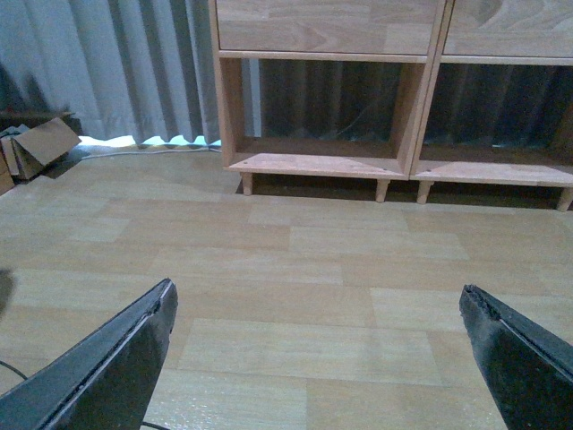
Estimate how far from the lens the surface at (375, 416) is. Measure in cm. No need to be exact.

Roughly 61 centimetres.

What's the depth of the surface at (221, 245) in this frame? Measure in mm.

Estimated at 1012 millimetres.

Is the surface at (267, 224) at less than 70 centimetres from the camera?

no

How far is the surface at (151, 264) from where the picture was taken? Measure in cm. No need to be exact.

The camera is 94 centimetres from the surface at (151, 264).

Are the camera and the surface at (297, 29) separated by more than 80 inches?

no

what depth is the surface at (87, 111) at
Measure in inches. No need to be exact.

58 inches, roughly.

